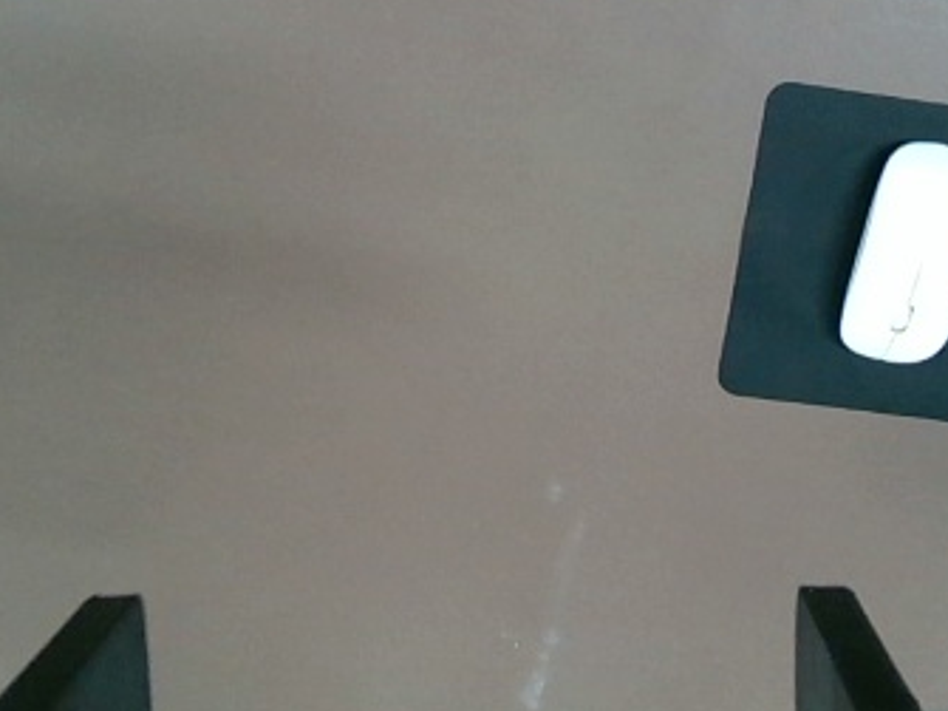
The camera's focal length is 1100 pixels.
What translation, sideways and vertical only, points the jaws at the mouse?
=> Right by 19.0 cm; up by 0.1 cm
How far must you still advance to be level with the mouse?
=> 36.9 cm
